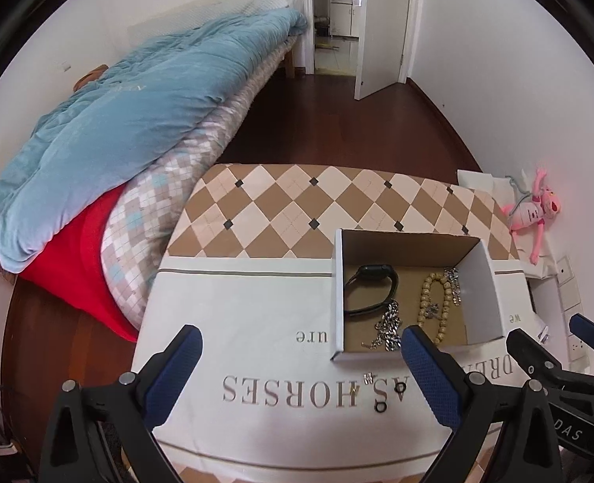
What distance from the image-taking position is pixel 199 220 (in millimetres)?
344

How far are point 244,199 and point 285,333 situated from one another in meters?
0.211

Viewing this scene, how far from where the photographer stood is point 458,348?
0.612 feet

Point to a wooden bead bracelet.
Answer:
(437, 304)

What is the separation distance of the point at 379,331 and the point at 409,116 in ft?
5.390

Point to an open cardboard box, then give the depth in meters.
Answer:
(483, 291), 0.211 meters

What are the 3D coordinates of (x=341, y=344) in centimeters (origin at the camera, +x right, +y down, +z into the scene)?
(3.5, 8.0, 17.5)

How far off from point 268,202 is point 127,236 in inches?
9.02

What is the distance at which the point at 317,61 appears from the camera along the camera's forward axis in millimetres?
2092

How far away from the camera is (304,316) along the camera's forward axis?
0.261 meters

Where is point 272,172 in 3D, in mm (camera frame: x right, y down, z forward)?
(-41, -114, 390)

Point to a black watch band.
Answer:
[371,289]

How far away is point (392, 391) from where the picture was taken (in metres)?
0.206

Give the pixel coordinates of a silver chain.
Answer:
[389,329]

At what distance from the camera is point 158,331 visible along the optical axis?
251 millimetres

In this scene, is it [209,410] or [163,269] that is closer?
[209,410]

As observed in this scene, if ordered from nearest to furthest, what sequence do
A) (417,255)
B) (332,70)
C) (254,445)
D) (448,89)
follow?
(254,445) → (417,255) → (448,89) → (332,70)

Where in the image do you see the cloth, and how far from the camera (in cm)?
[259, 315], 26.3 cm

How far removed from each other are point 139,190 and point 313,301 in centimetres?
33.7

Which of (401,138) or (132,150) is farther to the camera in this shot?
(401,138)

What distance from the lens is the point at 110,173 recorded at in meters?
0.300

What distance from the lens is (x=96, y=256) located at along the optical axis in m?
0.278

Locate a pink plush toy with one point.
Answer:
[532,211]
